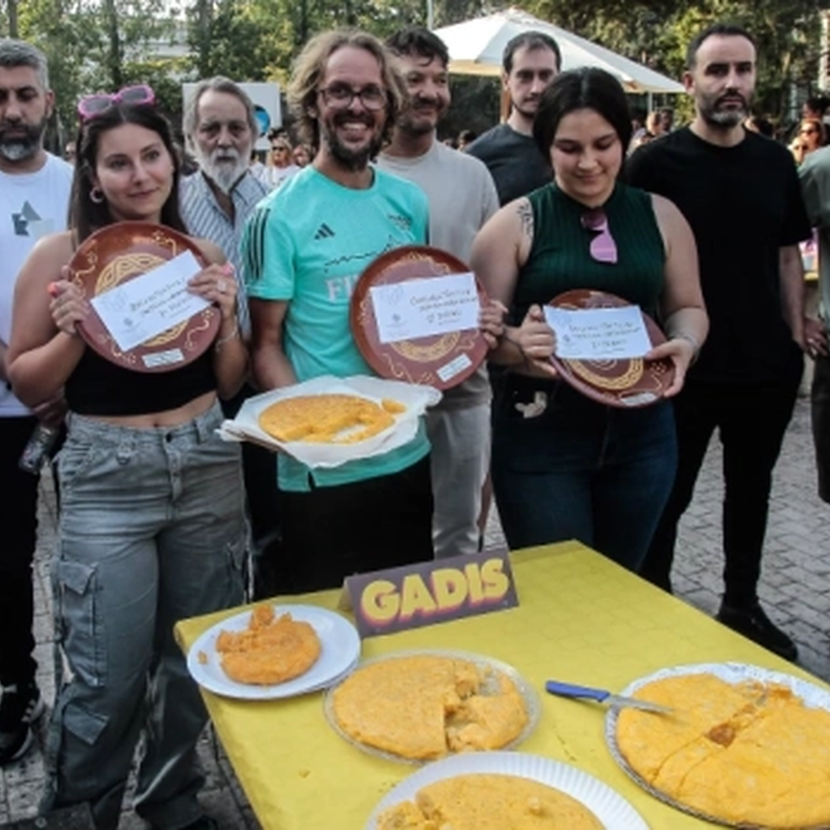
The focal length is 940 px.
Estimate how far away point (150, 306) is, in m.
2.479
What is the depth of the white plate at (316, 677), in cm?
208.0
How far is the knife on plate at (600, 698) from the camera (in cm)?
188.4
